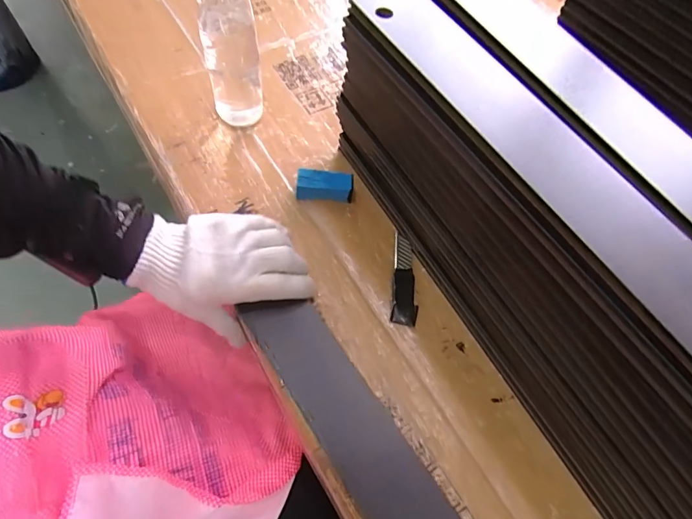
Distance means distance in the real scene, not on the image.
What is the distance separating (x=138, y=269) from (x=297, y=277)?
5.30 inches

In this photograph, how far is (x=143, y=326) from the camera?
524mm

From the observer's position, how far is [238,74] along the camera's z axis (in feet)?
1.444

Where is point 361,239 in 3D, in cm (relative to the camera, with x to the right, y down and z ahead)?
(1.6, -2.2, 44.9)

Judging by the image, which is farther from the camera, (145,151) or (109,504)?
(145,151)

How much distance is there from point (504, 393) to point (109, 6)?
0.682 metres

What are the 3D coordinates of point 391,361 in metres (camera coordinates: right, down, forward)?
(0.043, 0.097, 0.391)

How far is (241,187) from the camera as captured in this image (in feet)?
1.490

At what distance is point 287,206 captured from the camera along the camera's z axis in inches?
18.02

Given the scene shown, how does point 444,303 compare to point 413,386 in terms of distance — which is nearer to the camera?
point 413,386

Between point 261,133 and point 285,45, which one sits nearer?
point 261,133

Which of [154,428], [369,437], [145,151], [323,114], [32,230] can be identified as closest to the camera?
[32,230]

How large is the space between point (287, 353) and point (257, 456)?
1.109 feet

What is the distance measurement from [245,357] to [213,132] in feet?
0.944

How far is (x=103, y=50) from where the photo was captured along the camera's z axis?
515 millimetres

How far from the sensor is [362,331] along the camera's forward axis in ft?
1.316

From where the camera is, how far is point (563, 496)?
0.353 m

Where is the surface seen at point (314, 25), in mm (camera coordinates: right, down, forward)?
(-46, -334, 583)

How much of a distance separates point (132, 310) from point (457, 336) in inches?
16.05

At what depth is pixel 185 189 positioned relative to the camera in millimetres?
445

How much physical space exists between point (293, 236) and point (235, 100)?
7.14 inches

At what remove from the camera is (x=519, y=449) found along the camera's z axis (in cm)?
36.8

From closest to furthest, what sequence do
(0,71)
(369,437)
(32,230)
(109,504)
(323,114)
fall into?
1. (32,230)
2. (109,504)
3. (323,114)
4. (369,437)
5. (0,71)
